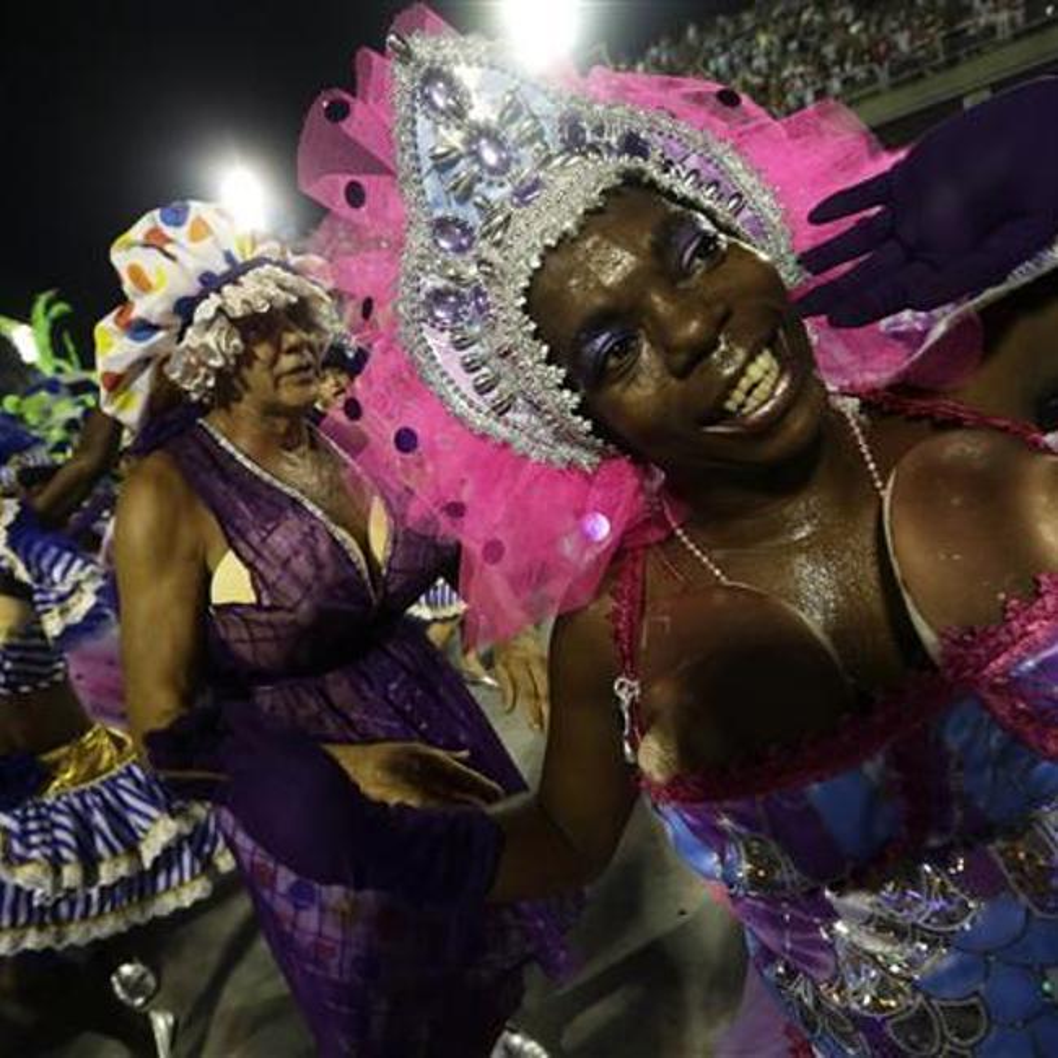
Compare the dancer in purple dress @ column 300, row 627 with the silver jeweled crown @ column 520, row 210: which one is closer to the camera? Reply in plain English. When the dancer in purple dress @ column 300, row 627 and the silver jeweled crown @ column 520, row 210 are compared by distance to the camera, the closer is the silver jeweled crown.
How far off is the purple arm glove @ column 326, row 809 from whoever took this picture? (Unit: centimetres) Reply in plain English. The camera is separated from the purple arm glove @ column 326, row 809 by 151.0 centimetres.
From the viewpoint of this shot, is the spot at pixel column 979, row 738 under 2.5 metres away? Yes
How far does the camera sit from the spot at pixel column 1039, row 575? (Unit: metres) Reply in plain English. The distance between the lens and the spot at pixel column 1039, row 575 is 1.319 metres.
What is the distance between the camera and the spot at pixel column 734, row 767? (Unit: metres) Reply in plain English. The distance between the lens and the spot at pixel column 734, row 767 is 1.421 metres.
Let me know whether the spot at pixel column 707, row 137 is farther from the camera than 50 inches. Yes
